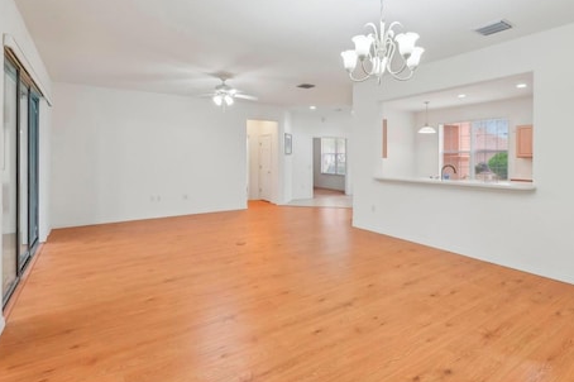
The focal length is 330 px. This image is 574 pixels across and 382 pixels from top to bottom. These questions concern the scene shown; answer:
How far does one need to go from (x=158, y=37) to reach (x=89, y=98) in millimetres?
3548

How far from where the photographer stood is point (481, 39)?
11.9ft

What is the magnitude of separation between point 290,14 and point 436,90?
2.76m

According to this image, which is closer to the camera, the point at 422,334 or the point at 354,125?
the point at 422,334

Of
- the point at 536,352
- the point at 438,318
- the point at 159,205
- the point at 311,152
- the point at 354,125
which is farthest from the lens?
the point at 311,152

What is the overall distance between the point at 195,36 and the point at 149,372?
3.21 metres

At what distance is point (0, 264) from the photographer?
2618 millimetres

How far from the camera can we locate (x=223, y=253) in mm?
4678

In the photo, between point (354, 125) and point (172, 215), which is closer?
point (354, 125)

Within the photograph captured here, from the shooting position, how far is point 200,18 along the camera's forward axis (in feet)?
10.3

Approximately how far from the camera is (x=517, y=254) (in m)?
3.91

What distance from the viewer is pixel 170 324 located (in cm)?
276

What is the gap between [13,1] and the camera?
9.19ft

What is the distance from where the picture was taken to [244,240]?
5.35 meters

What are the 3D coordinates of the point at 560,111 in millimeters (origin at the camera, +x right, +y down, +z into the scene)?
(2981, -866, 3397)

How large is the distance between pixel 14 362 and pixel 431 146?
8.77m

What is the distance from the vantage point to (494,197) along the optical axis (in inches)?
162

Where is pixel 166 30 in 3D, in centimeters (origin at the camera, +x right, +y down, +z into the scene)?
(-131, -176, 348)

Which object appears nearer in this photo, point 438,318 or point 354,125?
point 438,318

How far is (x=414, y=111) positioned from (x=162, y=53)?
6839 millimetres

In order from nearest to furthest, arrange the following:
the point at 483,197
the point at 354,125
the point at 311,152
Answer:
the point at 483,197 → the point at 354,125 → the point at 311,152

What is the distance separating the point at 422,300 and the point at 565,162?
7.20 ft

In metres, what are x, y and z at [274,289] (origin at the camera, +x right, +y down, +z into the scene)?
(-0.11, 0.96, 3.43)
